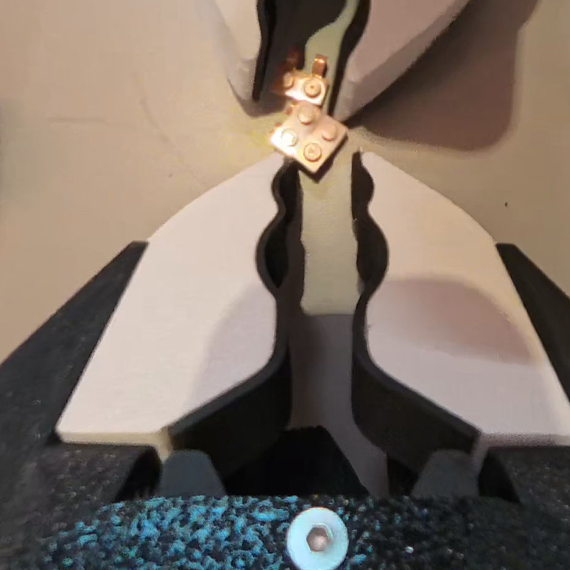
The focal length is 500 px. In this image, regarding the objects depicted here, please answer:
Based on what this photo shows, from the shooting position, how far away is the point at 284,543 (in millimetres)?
54

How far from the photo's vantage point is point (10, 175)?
0.485 ft

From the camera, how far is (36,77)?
145 mm

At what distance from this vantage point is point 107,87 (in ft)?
0.47

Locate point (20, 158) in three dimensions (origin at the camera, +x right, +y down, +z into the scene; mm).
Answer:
(-76, -39, 147)

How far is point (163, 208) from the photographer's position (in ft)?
0.48

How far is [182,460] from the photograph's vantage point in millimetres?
64

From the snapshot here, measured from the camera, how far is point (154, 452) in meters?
0.07

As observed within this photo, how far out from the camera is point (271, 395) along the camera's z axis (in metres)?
0.07

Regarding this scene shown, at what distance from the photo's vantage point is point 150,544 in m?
0.06

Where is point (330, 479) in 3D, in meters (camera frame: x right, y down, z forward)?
(0.014, 0.051, 0.148)
